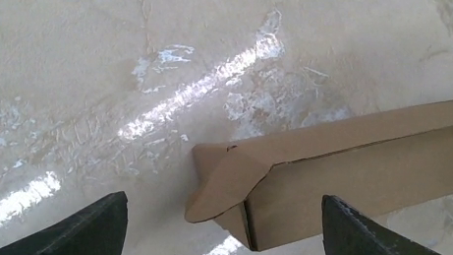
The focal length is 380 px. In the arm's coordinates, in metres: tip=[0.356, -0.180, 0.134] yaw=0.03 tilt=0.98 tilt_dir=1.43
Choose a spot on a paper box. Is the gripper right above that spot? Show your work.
Paper box: at (387, 160)
Going straight down, the gripper lands at: (222, 202)
Error right in the image ≈ 0.093 m
Error up in the image ≈ 0.019 m
Image right, in the arm's axes = (cos(yaw), sin(yaw)) = (cos(0.03), sin(0.03)) = (1.000, 0.030)
Image up, in the arm's axes = (-sin(yaw), cos(yaw)) = (-0.030, 1.000)
Move = error right × image right + error up × image up = 0.093 × (1.000, 0.030) + 0.019 × (-0.030, 1.000) = (0.092, 0.022) m
New position = tip + move = (0.356, -0.180) + (0.092, 0.022) = (0.448, -0.158) m
Length of the move = √(0.092² + 0.022²) = 0.095 m
Lined up (within 0.02 m)? 0.095 ≥ 0.02, so no
